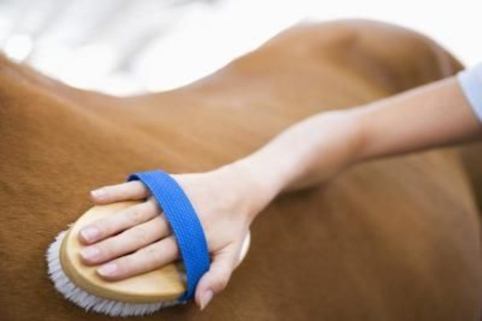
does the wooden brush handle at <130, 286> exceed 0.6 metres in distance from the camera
Yes.

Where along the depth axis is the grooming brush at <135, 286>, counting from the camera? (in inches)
Its depth is about 34.1 inches.

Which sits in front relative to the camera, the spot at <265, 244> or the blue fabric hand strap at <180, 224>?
That's the blue fabric hand strap at <180, 224>.

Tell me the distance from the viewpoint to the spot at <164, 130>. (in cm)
Roughly 118.8 centimetres.

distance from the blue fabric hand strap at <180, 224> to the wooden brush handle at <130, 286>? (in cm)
Estimated: 7.6 centimetres.

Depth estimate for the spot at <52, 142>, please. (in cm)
It's roughly 99.5 centimetres from the lens.

